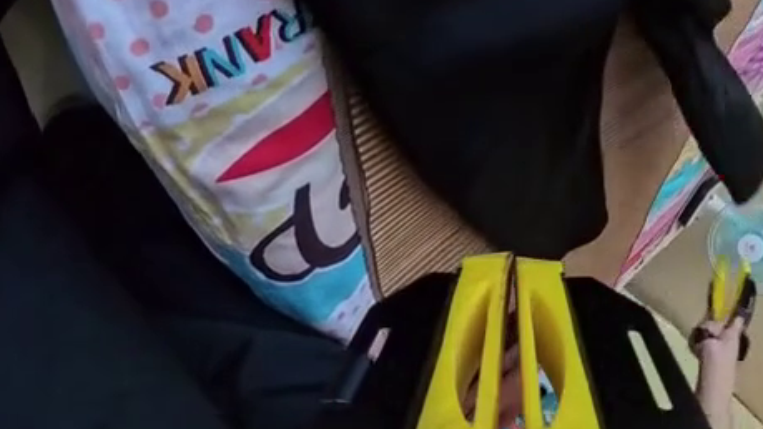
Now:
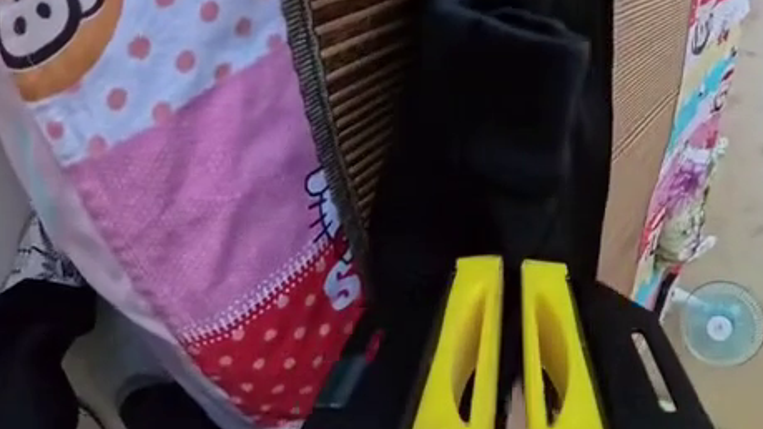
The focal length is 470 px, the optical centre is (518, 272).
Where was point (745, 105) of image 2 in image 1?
out of view
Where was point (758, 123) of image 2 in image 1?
out of view
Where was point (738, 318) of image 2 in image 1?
out of view
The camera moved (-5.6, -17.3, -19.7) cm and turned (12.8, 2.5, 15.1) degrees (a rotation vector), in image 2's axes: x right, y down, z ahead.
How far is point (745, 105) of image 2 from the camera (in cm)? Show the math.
Same point in image 1: out of view, so can't triangulate
Depth ≈ 157.1 cm
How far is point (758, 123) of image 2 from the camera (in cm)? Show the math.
Same point in image 1: out of view, so can't triangulate
Depth ≈ 158.7 cm
